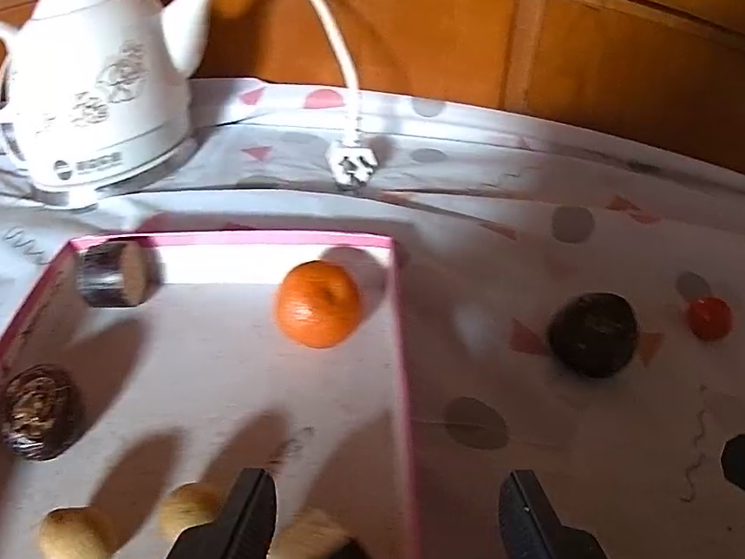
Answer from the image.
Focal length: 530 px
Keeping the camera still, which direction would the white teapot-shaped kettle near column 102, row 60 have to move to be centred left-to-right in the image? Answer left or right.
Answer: right
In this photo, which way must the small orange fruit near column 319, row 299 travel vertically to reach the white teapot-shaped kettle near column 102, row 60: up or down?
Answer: up
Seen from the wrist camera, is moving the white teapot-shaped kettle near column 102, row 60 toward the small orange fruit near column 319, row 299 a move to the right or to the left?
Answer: right
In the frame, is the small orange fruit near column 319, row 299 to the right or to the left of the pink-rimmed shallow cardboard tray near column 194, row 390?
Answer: right
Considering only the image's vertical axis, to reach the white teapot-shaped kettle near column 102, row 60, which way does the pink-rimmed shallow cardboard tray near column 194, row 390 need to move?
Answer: up
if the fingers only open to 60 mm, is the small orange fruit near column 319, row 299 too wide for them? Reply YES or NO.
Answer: NO
